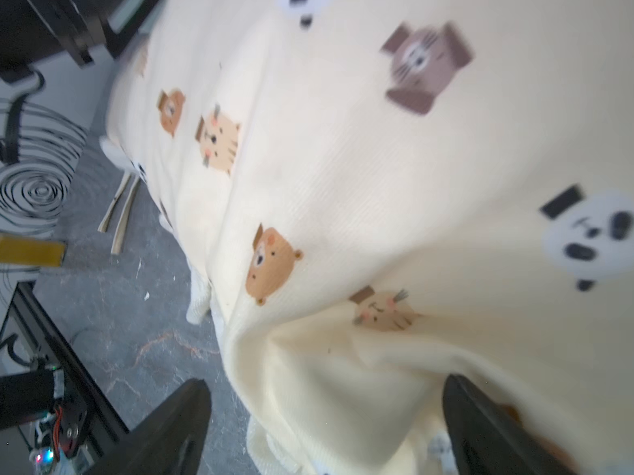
[request] Can you measure the surface at column 316, row 76 to the surface at column 96, row 288? Use m.
[reply] Approximately 0.488 m
[request] Along the viewing direction, how far away is the surface at column 19, row 26? Use m.
[reply] Approximately 0.190 m
[request] 0.69 m — is the surface at column 96, row 288 closer than that to the camera? (yes/no)
[reply] Yes
[request] the camera and the surface at column 316, row 76 less than 0.21 m apart? (yes/no)
[reply] Yes
[request] From where this photo was taken, how far away is the surface at column 154, row 318? Use m.
[reply] Approximately 0.349 m
